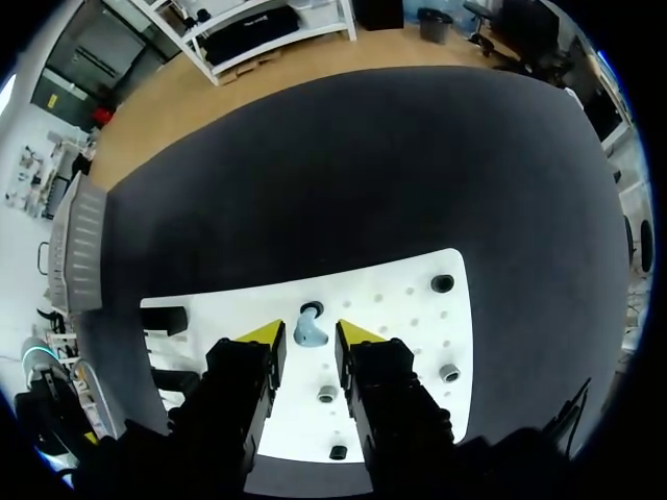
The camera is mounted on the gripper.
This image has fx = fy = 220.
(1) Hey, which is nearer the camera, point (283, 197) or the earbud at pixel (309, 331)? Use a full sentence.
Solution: Between the earbud at pixel (309, 331) and point (283, 197), the nearer to the camera turns out to be the earbud at pixel (309, 331).
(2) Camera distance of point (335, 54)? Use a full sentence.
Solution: From the viewpoint of this photo, point (335, 54) is 111.6 cm away.
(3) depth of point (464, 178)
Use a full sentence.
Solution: Looking through the camera, point (464, 178) is about 13.0 cm away.
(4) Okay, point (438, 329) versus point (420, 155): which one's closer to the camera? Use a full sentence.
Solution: Checking point (438, 329) against point (420, 155), the one with less depth is point (438, 329).
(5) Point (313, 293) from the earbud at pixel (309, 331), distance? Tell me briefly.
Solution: Straight-line distance, point (313, 293) to the earbud at pixel (309, 331): 3.5 cm.
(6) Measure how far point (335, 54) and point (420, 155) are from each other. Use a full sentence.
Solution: The straight-line distance between point (335, 54) and point (420, 155) is 158.8 cm.
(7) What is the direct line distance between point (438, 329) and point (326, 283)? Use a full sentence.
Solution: The vector from point (438, 329) to point (326, 283) has a length of 7.8 cm.
